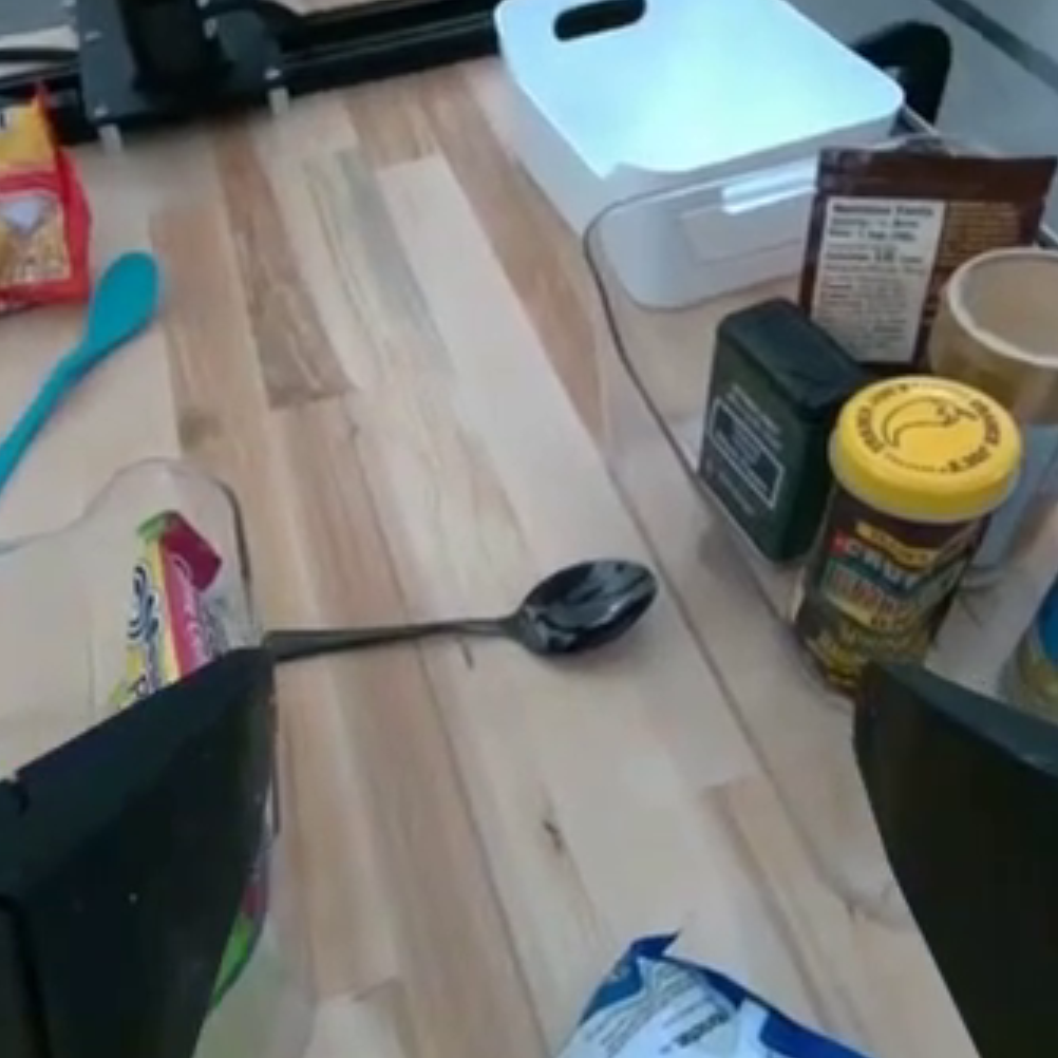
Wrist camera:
- Width of the yellow-lidded jar please.
- The yellow-lidded jar: about 4.3 cm.
- Depth of the yellow-lidded jar from the viewer?
- 28.4 cm from the camera.
- Taking depth into account, what's the distance between the brown packet seen at (923, 204) and the yellow-lidded jar seen at (923, 451)?
- Around 12.7 cm, point to point.
- How far back from the lens is the brown packet?
- Depth: 36.3 cm.
